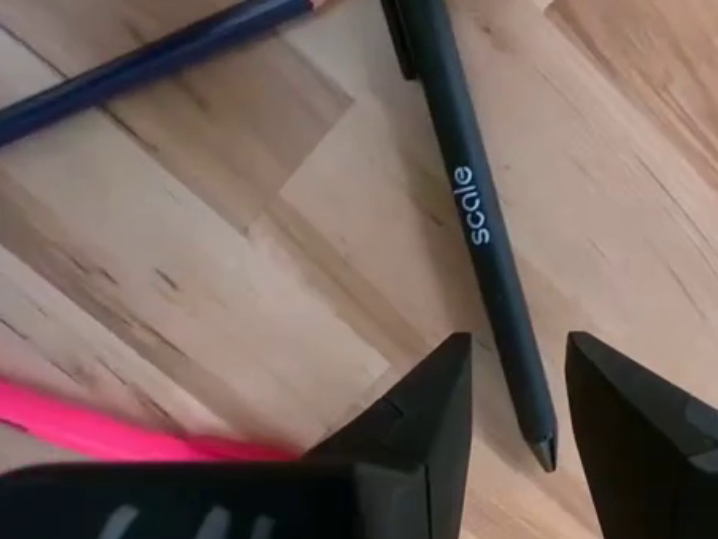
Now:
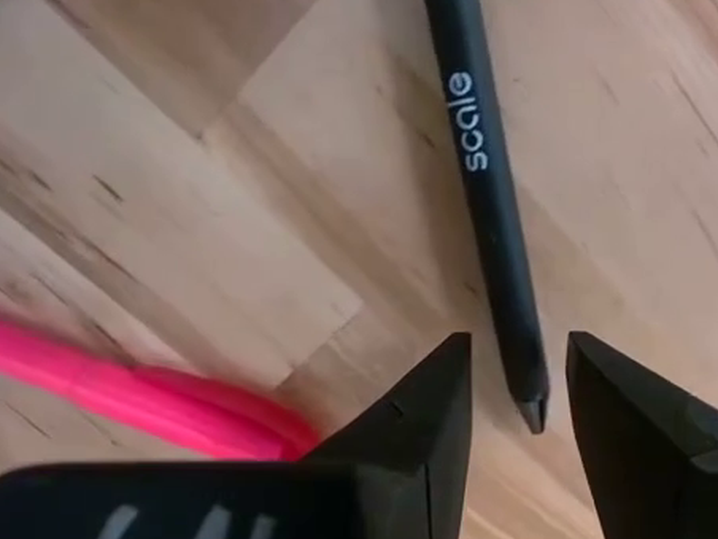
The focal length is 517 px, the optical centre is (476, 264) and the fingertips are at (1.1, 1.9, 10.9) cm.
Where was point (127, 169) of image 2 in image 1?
[184, 262]
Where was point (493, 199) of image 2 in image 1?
[495, 265]
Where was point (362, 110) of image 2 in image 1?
[383, 201]
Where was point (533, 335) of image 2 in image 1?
[539, 381]
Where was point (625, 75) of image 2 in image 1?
[596, 157]
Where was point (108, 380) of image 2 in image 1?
[162, 450]
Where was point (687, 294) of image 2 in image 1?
[669, 335]
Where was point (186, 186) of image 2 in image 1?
[234, 273]
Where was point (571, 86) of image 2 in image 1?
[553, 170]
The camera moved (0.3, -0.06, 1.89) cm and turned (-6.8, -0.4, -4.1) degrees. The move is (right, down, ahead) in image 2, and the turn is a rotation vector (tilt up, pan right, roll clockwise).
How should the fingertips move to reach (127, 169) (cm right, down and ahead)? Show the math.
Match in image 1: (184, 262)
Lens distortion: small
Corrected for the turn = (184, 262) rotated by (6.8, 0.4, 4.1) degrees = (189, 180)
Shift in x = 189 - 127 = 62 px
Pixels from centre = 189 - 476 = -287 px
Depth = (focal length * move right - pixels from centre * move ahead) / shift = (517 * 0.3 - (-287) * 1.89) / 62 = (155.1 - (-542.43)) / 62 = 697.53 / 62 = 11.3 cm
Right of the camera = (x - centre x) * depth / focal length = (127 - 476) * 11.3 / 517 = -7.6 cm
Down from the camera = (y - centre y) * depth / focal length = (169 - 264) * 11.3 / 517 = -2.1 cm
From the fingertips = (right, down, depth) - fingertips = (-7.6, -2.1, 11.3) - (1.1, 1.9, 10.9) = (-8.7, -4.0, 0.4) cm
Between the fingers? no
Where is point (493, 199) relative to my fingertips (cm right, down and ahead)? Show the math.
Match in image 1: (495, 265)
Lens distortion: small
Corrected for the turn = (495, 265) rotated by (6.8, 0.4, 4.1) degrees = (501, 205)
Shift in x = 501 - 493 = 8 px, too small to triangulate
Depth ≈ 10.3 cm
Right of the camera = (x - centre x) * depth / focal length = (493 - 476) * 10.3 / 517 = 0.3 cm
Down from the camera = (y - centre y) * depth / focal length = (199 - 264) * 10.3 / 517 = -1.3 cm
From the fingertips = (right, down, depth) - fingertips = (0.3, -1.3, 10.3) - (1.1, 1.9, 10.9) = (-0.8, -3.2, -0.6) cm
Between the fingers? no
